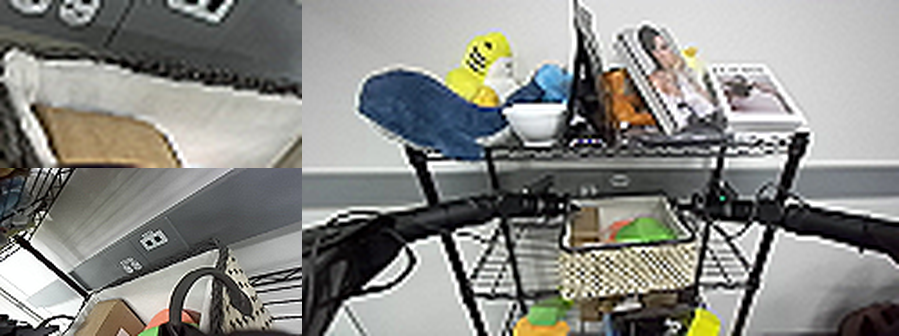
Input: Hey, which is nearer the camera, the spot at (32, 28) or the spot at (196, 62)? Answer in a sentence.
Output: Between the spot at (32, 28) and the spot at (196, 62), the one that comes first in depth is the spot at (32, 28).
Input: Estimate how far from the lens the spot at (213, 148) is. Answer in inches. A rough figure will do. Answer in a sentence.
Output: By my estimate, the spot at (213, 148) is 14 inches from the camera.
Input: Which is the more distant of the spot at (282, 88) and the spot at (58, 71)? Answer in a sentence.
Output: Depth comparison of the spot at (282, 88) and the spot at (58, 71): the farther is the spot at (282, 88).
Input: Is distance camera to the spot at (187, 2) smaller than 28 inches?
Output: Yes.
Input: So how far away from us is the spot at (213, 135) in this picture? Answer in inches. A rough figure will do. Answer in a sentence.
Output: The estimated depth of the spot at (213, 135) from the camera is 14 inches.
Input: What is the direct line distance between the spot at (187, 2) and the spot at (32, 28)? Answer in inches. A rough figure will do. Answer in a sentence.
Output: Between the spot at (187, 2) and the spot at (32, 28), the distance is 6 inches.
